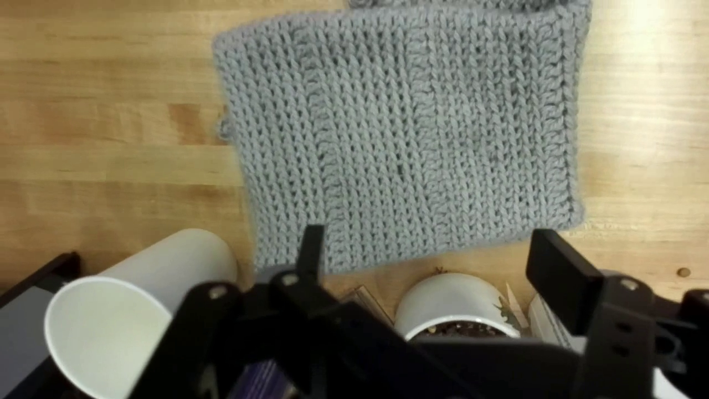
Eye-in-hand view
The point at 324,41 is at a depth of 21.4 cm.
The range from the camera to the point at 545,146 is 21.7 cm.
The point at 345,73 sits 22.2 cm from the camera.
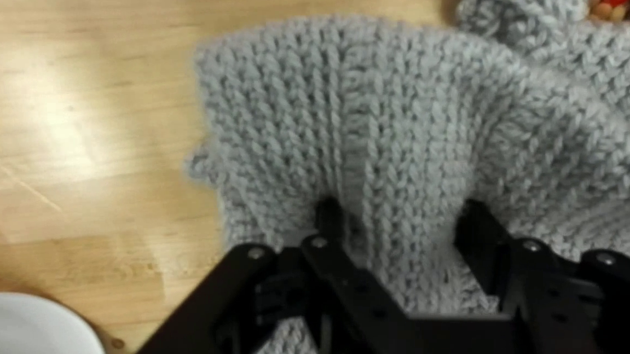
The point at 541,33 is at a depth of 13.0 cm.
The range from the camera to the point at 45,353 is 19.1 cm.
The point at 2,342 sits 18.3 cm from the camera.
